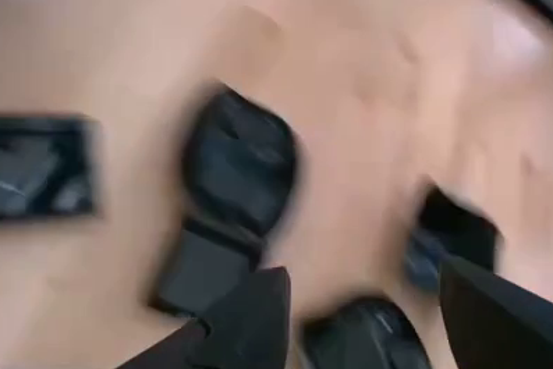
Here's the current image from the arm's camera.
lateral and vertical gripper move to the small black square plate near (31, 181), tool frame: left: 0.166 meters, down: 0.021 meters
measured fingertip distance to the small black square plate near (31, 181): 0.214 meters
